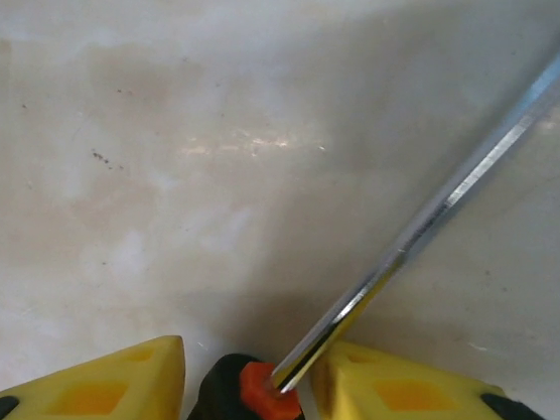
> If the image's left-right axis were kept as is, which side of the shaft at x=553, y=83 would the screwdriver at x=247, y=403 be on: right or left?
Left
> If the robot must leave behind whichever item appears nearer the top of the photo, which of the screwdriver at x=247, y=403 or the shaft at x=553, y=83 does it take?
The screwdriver
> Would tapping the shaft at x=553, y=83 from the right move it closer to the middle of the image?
Yes
